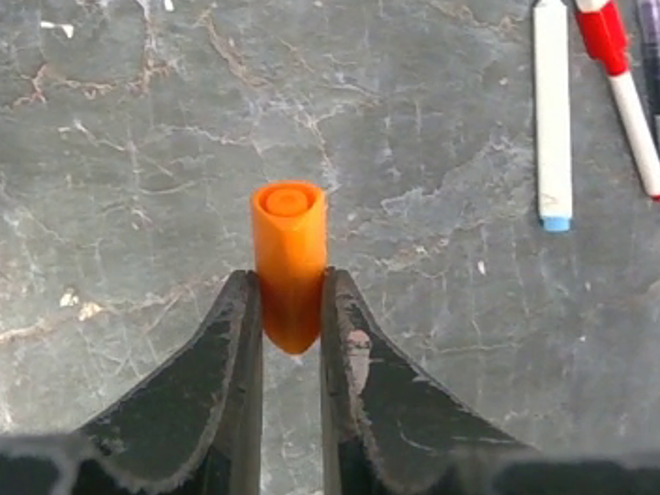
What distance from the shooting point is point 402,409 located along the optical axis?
0.086 meters

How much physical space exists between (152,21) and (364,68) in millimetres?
80

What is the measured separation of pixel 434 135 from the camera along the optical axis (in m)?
0.302

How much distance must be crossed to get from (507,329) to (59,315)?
0.190 m

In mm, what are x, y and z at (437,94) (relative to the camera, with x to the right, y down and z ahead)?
(40, -57, 301)

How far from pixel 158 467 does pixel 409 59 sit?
241 mm

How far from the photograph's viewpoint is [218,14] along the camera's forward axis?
0.241 m

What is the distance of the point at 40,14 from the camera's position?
20.9cm

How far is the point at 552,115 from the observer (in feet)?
1.084

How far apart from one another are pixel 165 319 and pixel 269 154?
0.201ft

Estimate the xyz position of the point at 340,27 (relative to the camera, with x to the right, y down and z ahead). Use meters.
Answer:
(0.003, -0.074, 0.269)

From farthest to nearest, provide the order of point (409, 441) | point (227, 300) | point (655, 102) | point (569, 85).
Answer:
point (655, 102)
point (569, 85)
point (227, 300)
point (409, 441)

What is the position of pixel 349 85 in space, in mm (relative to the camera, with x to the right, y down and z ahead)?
(6, -56, 275)

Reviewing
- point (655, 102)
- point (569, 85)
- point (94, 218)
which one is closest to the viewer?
point (94, 218)

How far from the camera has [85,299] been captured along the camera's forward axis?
22.9cm

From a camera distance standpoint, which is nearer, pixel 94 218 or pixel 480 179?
pixel 94 218

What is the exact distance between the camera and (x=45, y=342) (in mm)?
224

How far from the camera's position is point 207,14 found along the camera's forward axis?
0.238 metres

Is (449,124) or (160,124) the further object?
(449,124)

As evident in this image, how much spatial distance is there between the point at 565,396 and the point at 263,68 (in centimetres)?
21.4

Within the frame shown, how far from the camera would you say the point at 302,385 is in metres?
0.281

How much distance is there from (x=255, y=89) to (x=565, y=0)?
0.519ft

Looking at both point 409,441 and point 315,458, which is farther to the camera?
point 315,458
